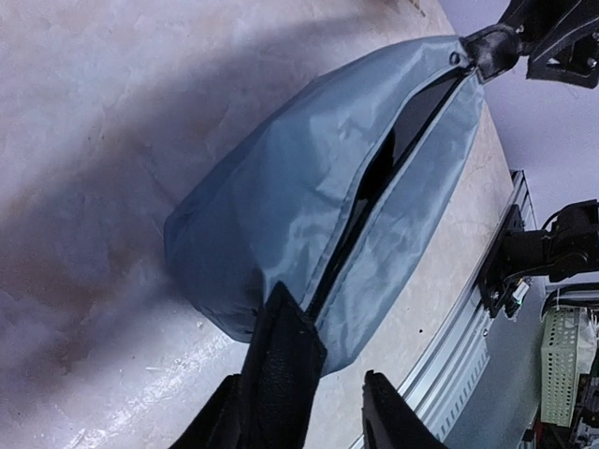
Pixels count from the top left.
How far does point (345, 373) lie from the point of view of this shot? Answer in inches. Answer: 8.5 inches or so.
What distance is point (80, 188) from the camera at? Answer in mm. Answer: The depth is 130 millimetres.
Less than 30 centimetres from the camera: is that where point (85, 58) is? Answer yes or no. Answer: Yes
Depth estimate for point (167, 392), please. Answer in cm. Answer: It's roughly 14.4 centimetres from the lens.
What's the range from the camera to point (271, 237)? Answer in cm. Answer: The depth is 8.3 centimetres.
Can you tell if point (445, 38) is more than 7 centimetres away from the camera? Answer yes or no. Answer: Yes
